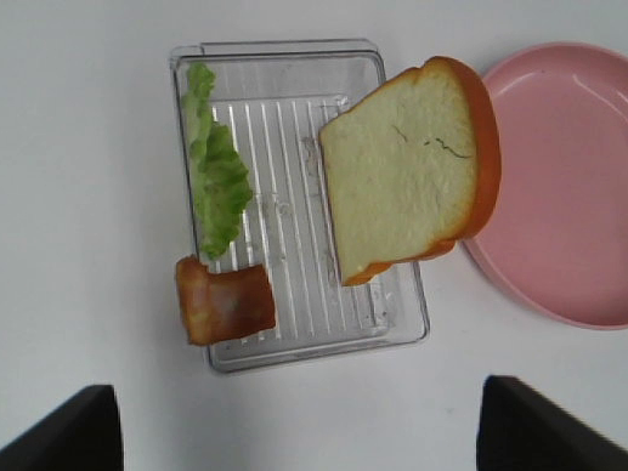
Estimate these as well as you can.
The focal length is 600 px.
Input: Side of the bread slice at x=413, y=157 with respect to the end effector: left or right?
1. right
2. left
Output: 1.
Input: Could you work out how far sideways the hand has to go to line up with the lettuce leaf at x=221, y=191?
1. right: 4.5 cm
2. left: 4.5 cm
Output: 2.
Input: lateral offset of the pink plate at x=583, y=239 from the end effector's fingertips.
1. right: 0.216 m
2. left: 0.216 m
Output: 1.
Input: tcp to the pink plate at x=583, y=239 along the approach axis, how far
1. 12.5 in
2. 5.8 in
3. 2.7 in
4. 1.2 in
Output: 1.
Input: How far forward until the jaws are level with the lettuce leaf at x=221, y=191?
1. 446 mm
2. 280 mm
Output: 2.
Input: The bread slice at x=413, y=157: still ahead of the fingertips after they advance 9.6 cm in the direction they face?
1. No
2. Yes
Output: 2.
